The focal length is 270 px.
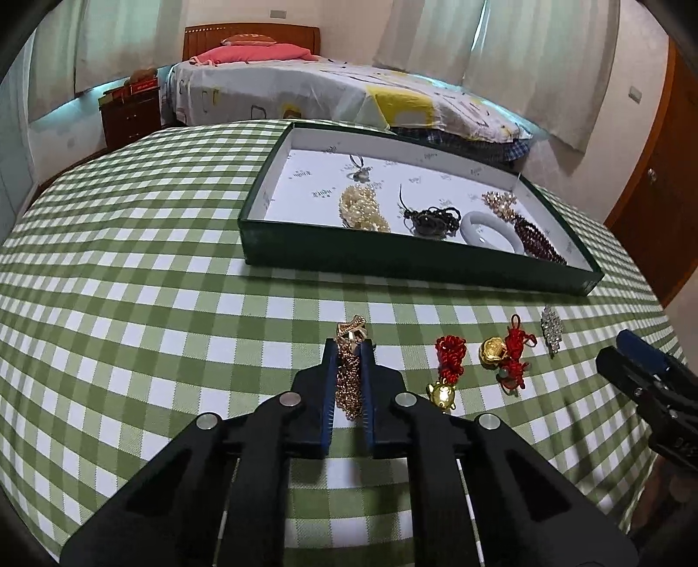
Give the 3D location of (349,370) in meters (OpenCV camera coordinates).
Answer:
(0.000, 0.043, 0.125)

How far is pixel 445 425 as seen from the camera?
65 millimetres

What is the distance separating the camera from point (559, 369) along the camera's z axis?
0.144 meters

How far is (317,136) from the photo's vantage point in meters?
0.290

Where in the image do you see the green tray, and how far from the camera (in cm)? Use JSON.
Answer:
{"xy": [414, 261], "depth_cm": 16.4}

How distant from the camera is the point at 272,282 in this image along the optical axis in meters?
0.157

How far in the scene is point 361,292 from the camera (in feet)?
0.537

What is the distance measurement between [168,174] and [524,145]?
167.0cm

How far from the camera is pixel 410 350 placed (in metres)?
0.142

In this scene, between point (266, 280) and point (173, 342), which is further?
point (266, 280)

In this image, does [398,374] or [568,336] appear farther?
[568,336]

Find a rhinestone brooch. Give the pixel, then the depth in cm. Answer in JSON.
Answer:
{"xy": [552, 326], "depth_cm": 16.2}

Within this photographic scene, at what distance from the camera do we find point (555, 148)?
114.9 centimetres

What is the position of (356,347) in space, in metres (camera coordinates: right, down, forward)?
(0.004, 0.033, 0.132)

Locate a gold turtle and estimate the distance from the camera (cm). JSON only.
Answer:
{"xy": [449, 362], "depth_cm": 13.0}

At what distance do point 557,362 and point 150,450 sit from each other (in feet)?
0.835

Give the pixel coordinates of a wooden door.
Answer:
(655, 196)

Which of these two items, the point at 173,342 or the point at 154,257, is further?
the point at 154,257

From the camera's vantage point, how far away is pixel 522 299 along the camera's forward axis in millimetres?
186

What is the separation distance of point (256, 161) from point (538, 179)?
1.788m

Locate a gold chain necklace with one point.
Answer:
(349, 375)

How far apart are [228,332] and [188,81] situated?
1688mm
